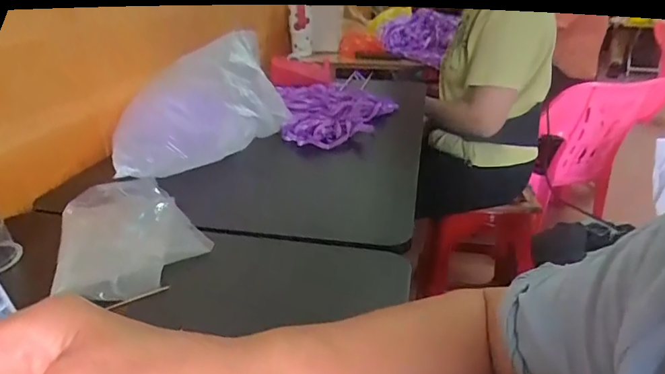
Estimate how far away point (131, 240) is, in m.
0.513
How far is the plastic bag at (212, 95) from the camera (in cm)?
71.4
